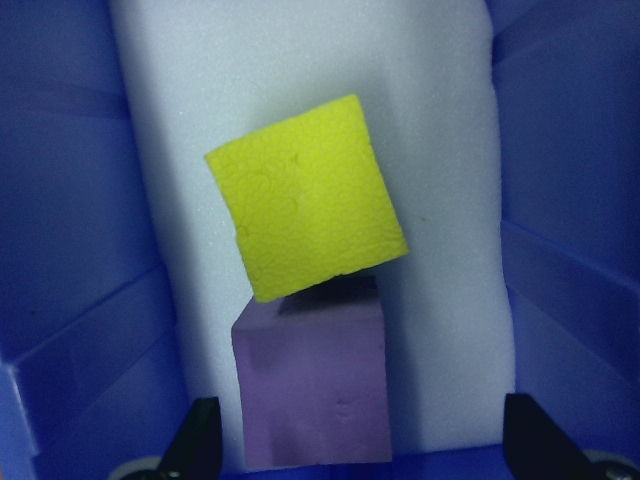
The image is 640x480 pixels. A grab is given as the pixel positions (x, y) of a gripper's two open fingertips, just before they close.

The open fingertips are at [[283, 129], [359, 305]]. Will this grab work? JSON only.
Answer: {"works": false, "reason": "blocked"}

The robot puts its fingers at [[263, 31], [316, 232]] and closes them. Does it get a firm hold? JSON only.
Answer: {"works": false, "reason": "finger_hits_object"}

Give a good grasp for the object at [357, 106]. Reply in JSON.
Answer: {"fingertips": [[222, 227], [403, 164]]}

